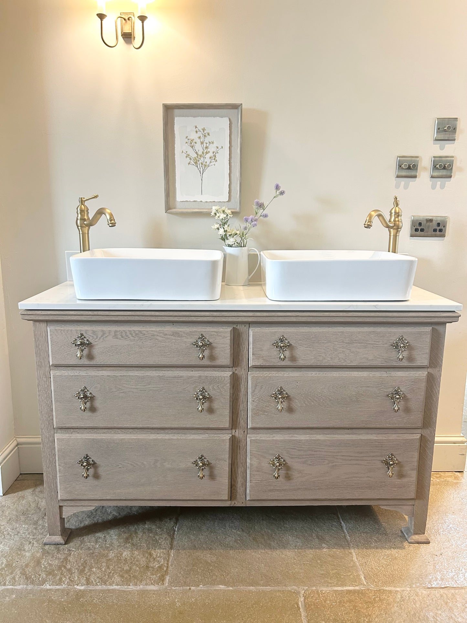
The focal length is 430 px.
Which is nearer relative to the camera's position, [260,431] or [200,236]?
[260,431]

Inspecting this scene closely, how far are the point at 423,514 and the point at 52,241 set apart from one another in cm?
181

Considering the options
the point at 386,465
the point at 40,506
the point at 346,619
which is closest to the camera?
the point at 346,619

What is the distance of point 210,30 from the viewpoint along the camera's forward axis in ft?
5.58

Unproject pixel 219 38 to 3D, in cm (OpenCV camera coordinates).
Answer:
(-6, -108, 171)

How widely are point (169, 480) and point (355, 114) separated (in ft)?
5.26

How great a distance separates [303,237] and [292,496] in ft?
3.41

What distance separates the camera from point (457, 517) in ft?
5.55

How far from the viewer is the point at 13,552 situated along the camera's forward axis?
1489 millimetres

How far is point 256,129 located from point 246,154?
11 centimetres

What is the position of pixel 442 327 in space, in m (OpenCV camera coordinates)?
(0.69, 0.05, 1.42)

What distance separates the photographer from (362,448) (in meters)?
1.48

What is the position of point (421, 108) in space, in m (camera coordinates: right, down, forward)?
(0.78, -0.84, 1.77)

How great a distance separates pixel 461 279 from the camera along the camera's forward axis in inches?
74.9

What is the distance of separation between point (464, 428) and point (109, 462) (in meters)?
2.05

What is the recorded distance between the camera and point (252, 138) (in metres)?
1.78

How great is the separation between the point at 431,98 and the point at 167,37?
110cm

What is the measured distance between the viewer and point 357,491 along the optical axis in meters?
1.51

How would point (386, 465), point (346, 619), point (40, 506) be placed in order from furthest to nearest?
point (40, 506)
point (386, 465)
point (346, 619)

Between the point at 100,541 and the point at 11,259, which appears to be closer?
the point at 100,541

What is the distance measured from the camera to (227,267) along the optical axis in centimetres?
171

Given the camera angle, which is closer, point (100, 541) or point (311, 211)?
point (100, 541)

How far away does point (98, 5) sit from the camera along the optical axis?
1.60 m
